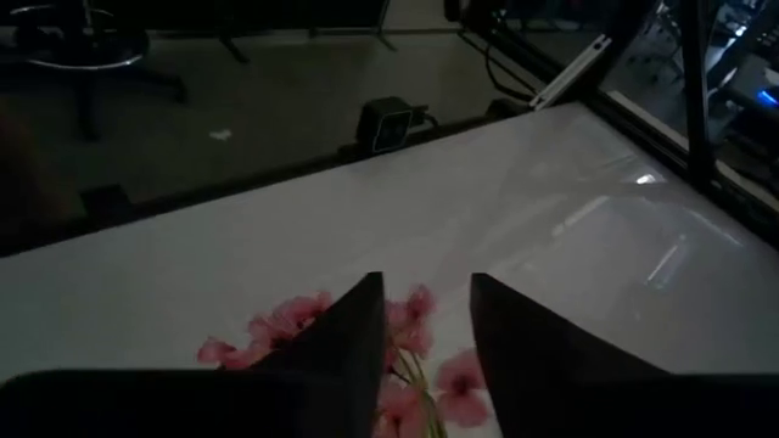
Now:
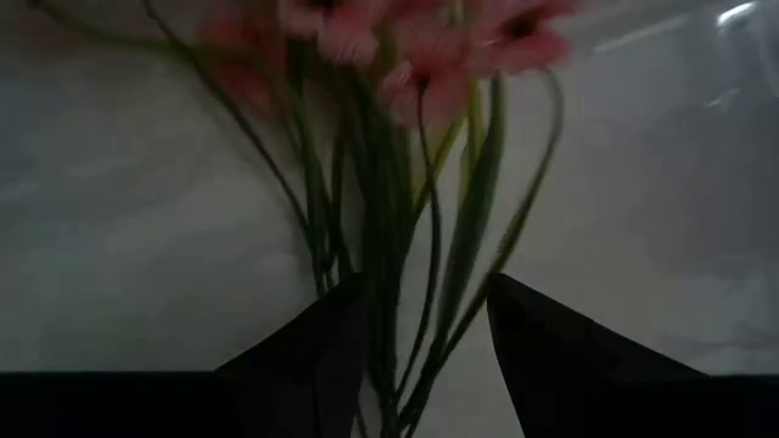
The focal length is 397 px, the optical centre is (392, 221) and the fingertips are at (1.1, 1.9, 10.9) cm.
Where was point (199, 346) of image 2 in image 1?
out of view
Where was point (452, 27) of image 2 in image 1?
[408, 386]
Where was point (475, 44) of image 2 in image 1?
[430, 393]
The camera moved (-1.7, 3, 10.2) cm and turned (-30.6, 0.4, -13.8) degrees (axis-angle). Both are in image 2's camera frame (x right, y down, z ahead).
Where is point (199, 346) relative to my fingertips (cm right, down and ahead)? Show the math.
Same point in image 1: out of view, so can't triangulate
Depth ≈ 11.8 cm
Right of the camera = (x - centre x) · depth / focal length = (199 - 392) · 11.8 / 397 = -5.7 cm
Down from the camera = (y - centre y) · depth / focal length = (346 - 221) · 11.8 / 397 = 3.7 cm
From the fingertips = (right, down, depth) - fingertips = (-5.7, 3.7, 11.8) - (1.1, 1.9, 10.9) = (-6.8, 1.8, 0.9) cm
Between the fingers? no
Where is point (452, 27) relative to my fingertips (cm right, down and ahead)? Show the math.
Same point in image 1: (408, 386)
Lens distortion: small
Without the rotation = (408, 386) rotated by (30.6, -0.4, 13.8) degrees = (392, 166)
Shift in y = 166 - 27 = 139 px
Pixels from centre = 166 - 221 = -55 px
Depth = (focal length · move down - pixels from centre · move ahead) / shift = (397 · 3 - (-55) · 10.2) / 139 = (1191 - (-561)) / 139 = 1752 / 139 = 12.6 cm
Right of the camera = (x - centre x) · depth / focal length = (452 - 392) · 12.6 / 397 = 1.9 cm
Down from the camera = (y - centre y) · depth / focal length = (27 - 221) · 12.6 / 397 = -6.2 cm
From the fingertips = (right, down, depth) - fingertips = (1.9, -6.2, 12.6) - (1.1, 1.9, 10.9) = (0.8, -8.1, 1.7) cm
Between the fingers? no
